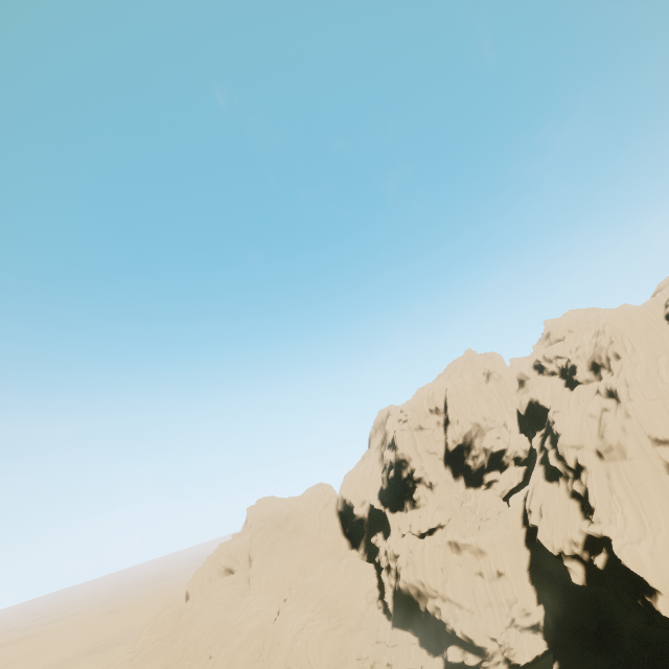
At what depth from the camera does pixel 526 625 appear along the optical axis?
41.0 meters

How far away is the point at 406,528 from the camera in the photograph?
54000 mm

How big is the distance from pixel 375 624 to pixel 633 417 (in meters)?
48.2

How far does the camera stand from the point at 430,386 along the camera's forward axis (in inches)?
2376

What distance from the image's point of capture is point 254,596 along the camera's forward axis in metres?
60.1

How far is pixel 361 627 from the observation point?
53.4 metres

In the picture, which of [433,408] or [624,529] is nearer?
[624,529]

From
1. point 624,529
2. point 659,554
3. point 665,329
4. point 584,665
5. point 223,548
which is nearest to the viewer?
point 659,554

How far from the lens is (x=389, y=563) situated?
5384 cm

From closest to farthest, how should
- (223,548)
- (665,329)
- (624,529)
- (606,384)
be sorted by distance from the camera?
1. (624,529)
2. (606,384)
3. (665,329)
4. (223,548)

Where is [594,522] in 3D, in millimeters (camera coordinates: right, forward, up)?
(27981, 36031, -20211)

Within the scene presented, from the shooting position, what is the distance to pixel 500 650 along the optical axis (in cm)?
4197

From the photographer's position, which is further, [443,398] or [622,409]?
[443,398]

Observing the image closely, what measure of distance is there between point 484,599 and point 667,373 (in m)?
36.2

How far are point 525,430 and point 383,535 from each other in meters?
33.4

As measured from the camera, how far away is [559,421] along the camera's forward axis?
157 ft

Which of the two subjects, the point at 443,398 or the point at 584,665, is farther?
the point at 443,398

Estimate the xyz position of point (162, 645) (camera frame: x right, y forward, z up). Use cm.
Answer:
(-2737, 5325, -4951)

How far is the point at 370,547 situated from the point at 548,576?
34214 millimetres

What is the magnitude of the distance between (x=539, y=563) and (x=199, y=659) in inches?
2075

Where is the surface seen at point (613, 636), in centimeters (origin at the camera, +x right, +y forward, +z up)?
(2884, 3462, -3122)

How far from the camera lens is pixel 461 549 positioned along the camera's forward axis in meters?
47.2

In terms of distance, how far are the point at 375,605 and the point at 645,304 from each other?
6515 centimetres
